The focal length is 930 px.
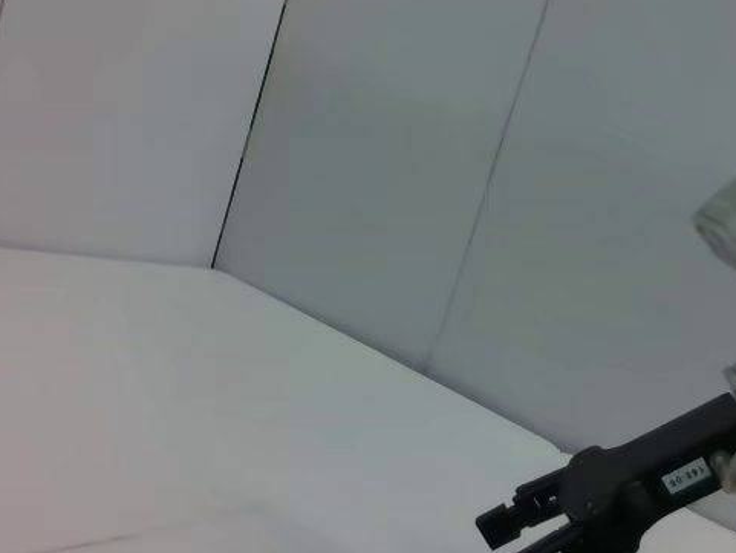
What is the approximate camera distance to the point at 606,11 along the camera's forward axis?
1.003 meters

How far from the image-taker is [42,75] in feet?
3.435

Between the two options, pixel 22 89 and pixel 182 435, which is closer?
pixel 182 435

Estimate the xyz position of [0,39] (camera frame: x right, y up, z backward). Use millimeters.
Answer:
(-389, 252, -999)

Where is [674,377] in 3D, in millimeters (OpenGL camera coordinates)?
(307, -102, -940)

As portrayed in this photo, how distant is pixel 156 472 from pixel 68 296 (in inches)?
15.78

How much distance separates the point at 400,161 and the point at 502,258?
0.189 m

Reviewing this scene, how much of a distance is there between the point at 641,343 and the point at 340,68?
530 mm

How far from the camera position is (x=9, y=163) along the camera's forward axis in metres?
1.052

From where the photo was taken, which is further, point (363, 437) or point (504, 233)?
point (504, 233)

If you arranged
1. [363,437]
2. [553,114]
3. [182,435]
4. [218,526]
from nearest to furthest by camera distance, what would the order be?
[218,526] < [182,435] < [363,437] < [553,114]

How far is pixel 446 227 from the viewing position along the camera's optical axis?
1.111m

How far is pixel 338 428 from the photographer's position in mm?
834

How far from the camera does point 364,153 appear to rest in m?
1.185

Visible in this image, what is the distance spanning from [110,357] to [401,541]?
33.1 centimetres

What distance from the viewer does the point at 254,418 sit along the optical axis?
78.9 cm

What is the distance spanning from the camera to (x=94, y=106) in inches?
43.61

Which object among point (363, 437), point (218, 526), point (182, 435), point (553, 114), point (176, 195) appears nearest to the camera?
point (218, 526)

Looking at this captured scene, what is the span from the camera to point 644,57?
3.202 feet

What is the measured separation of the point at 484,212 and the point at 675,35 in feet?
0.912

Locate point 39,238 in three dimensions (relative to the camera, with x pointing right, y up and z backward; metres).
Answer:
(-0.388, 0.045, -1.110)

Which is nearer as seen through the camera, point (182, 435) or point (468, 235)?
point (182, 435)

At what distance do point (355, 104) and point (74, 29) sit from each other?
13.74 inches
